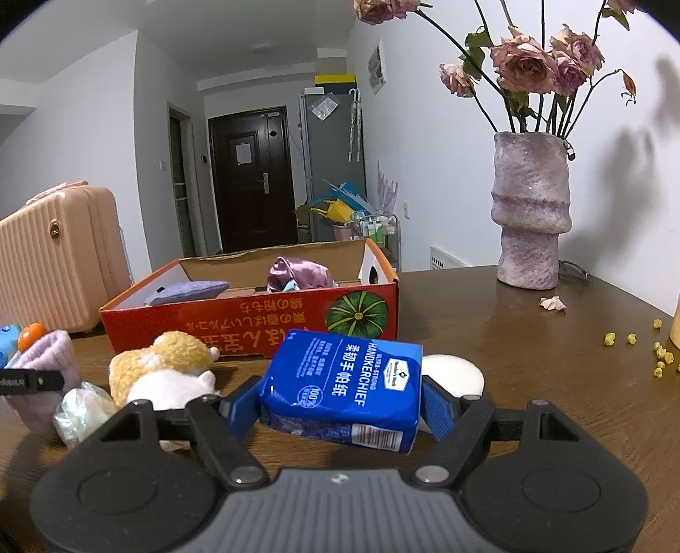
Q1. The pink vase would end up on which side, left or right, if the picture were turned through 360°?
A1. Right.

Q2. If both sat the same distance from one lamp, which of the pink vase or the small blue-white carton at <338, 389> would cast the larger shadow?
A2. The pink vase.

Q3. If a claw at its widest opening fit the pink vase with no room to spare, could it pick up the small blue-white carton at <338, 389>?
A3. Yes.

